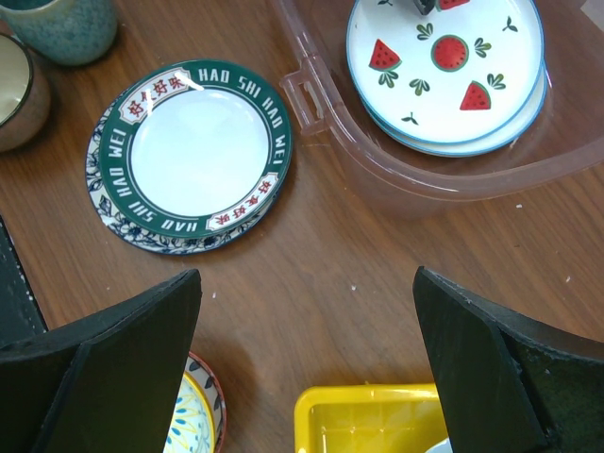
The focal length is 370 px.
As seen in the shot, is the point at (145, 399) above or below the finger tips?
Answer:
below
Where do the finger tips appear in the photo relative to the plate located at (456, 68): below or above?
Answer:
below
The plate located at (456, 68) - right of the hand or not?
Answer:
yes
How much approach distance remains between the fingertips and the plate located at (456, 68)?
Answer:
approximately 295 mm
